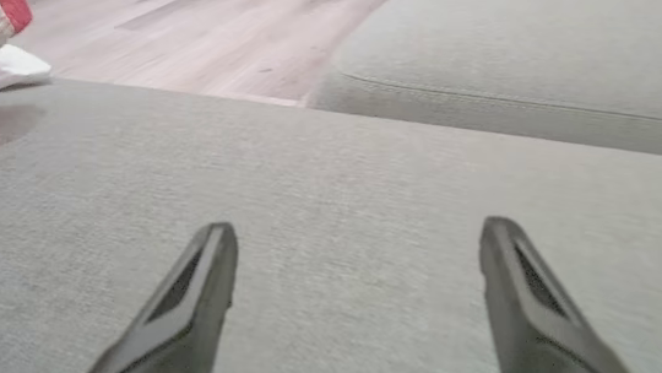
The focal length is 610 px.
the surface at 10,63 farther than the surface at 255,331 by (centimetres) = 25
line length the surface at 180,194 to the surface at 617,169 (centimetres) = 23
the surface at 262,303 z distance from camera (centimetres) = 23
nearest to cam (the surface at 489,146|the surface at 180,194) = surface at 180,194
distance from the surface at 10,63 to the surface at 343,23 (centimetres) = 142
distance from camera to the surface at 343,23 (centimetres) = 180
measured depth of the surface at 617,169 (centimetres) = 32
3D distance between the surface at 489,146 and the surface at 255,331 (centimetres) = 19
